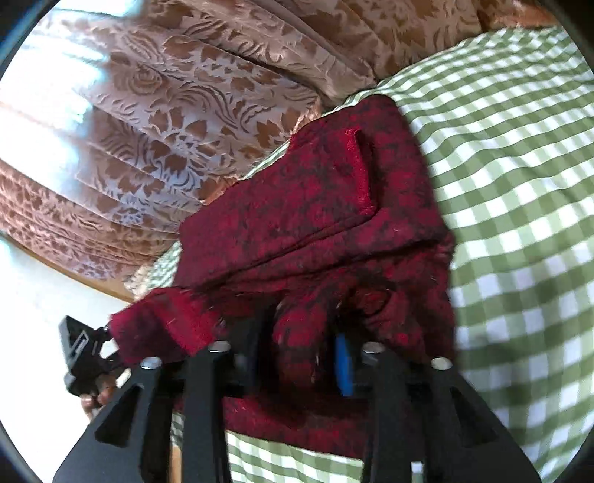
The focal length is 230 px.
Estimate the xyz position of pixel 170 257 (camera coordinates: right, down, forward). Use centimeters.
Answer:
(-39.0, 2.3, 62.9)

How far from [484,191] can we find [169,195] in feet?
1.924

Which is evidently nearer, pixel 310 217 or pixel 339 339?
pixel 339 339

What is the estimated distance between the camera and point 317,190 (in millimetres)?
200

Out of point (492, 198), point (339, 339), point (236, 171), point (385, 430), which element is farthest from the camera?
point (236, 171)

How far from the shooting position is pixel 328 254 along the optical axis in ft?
0.597

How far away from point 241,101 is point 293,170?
238 mm

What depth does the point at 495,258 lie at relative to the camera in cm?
11.0

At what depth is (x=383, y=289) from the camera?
10.8 centimetres

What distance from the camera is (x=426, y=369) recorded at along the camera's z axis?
6.4 centimetres

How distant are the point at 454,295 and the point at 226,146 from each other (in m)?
0.448

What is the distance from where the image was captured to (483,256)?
0.382 feet

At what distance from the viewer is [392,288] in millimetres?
109

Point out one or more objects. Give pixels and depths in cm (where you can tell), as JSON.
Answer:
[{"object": "garment", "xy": [316, 208], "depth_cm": 19.8}, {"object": "checked cover", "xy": [520, 186]}]

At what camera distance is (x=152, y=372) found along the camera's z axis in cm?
6.0

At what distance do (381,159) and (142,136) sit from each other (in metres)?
0.483

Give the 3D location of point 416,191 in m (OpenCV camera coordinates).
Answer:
(0.086, -0.042, 0.147)

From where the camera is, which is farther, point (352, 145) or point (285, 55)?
point (285, 55)
